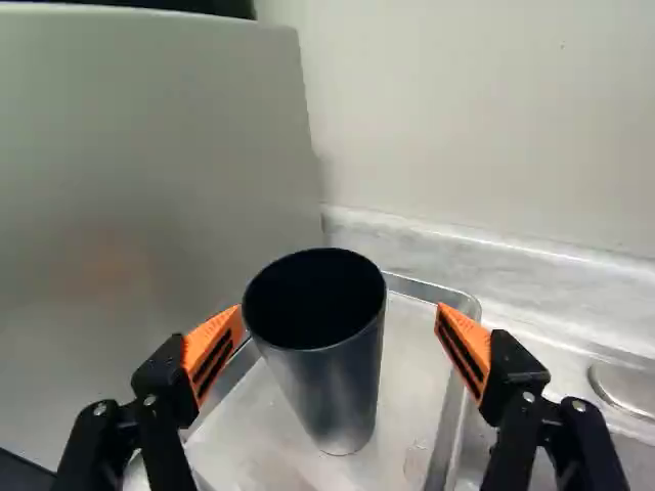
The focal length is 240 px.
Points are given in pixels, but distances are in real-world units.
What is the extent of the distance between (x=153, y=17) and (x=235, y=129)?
8.3 cm

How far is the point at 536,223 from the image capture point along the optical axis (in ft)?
0.97

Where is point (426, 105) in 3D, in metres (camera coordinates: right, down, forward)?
(0.106, -0.176, 0.288)

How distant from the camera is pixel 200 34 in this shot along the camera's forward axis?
6.80 inches

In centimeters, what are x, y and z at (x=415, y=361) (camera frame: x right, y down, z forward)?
(9.0, 12.3, 28.2)

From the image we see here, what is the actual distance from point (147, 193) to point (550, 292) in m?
0.43

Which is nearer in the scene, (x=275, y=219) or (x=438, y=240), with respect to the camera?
(x=275, y=219)

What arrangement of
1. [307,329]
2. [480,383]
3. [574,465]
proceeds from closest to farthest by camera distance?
[574,465] → [480,383] → [307,329]

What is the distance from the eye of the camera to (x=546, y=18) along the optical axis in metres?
0.21

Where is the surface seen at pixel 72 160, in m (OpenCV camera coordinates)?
(-0.148, -0.053, 0.133)

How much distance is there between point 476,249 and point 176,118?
0.34 meters

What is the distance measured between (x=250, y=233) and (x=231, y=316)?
117 millimetres

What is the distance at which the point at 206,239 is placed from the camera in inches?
8.58

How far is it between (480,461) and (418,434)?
0.209 feet

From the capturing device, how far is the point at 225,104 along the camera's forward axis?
0.666 ft

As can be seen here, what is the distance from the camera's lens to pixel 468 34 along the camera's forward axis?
0.782ft

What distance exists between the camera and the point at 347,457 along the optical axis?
0.21 m

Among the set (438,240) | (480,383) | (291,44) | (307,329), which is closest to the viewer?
(480,383)

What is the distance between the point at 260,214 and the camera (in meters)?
0.27

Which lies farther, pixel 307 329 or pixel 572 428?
pixel 307 329

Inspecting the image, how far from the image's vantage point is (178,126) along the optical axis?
176 millimetres

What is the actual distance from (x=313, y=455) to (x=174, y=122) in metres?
0.29

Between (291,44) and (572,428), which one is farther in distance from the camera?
(291,44)
